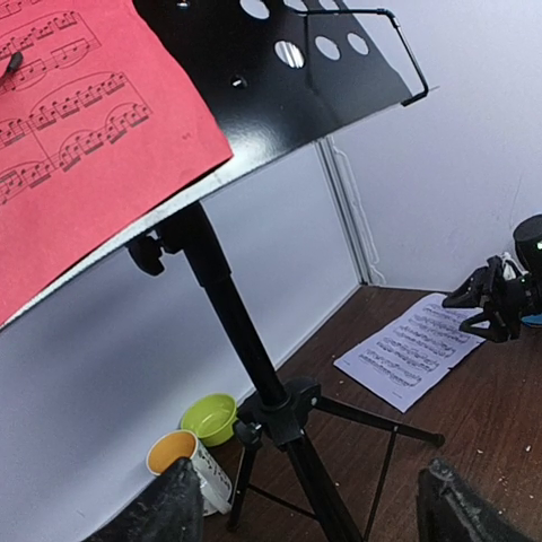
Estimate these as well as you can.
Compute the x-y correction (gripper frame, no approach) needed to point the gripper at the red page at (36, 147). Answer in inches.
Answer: 4.1 in to the left / 3.4 in up
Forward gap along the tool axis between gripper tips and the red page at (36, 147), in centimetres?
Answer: approximately 6.1 cm
